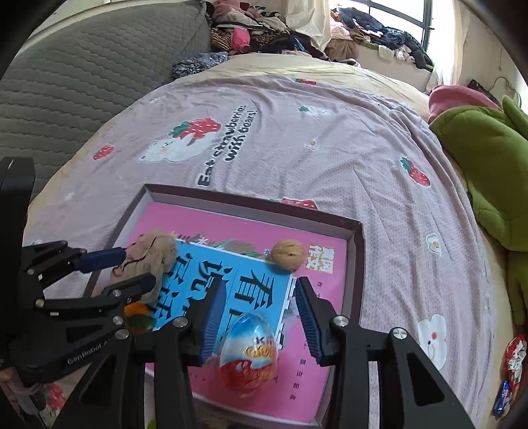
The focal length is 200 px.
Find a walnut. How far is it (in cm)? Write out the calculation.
Pixel: (287, 254)
Edges: (274, 246), (303, 263)
Size in the image = √((303 - 274)² + (263 - 246)²) = 34 px
Real size ≈ 3.5 cm
Depth = focal length × real size / size in the image = 200 × 3.5 / 34 = 20.6 cm
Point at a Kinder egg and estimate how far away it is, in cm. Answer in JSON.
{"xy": [249, 353], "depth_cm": 12.9}
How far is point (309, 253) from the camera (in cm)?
22.3
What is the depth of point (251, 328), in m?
0.146
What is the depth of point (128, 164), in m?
0.330
